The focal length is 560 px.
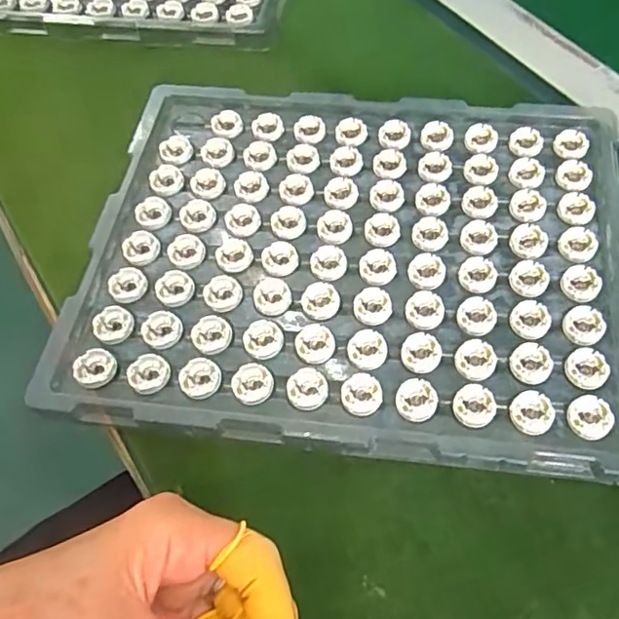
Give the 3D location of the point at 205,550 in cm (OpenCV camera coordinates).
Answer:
(-3.9, 9.2, 22.7)

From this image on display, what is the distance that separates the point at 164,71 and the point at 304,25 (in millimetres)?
124

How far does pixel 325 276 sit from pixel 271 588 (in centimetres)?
18.5

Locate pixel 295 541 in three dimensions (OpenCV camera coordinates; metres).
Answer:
(-0.006, 0.121, 0.303)

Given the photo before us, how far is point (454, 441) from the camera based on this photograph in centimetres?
29.4

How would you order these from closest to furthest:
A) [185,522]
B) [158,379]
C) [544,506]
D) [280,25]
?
[185,522] < [544,506] < [158,379] < [280,25]

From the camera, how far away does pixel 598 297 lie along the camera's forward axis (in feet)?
1.070

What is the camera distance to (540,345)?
0.316 m

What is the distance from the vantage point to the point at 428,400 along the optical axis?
12.33 inches

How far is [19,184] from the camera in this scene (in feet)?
1.530

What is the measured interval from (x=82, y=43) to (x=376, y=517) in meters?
0.453

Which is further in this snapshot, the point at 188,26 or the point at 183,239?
the point at 188,26

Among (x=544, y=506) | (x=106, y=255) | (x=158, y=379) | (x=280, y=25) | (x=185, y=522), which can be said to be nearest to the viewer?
(x=185, y=522)

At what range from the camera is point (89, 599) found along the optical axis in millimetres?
212

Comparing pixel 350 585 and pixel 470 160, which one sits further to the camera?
pixel 470 160

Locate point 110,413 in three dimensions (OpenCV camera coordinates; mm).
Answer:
(-110, 58, 333)

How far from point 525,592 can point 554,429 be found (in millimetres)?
82

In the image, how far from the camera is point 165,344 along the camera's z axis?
352 mm

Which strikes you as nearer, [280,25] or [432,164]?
[432,164]

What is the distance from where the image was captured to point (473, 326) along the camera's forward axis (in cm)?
32.9

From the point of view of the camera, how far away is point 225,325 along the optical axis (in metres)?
0.348

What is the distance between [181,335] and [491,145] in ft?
0.815

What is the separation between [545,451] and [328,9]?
0.394 metres
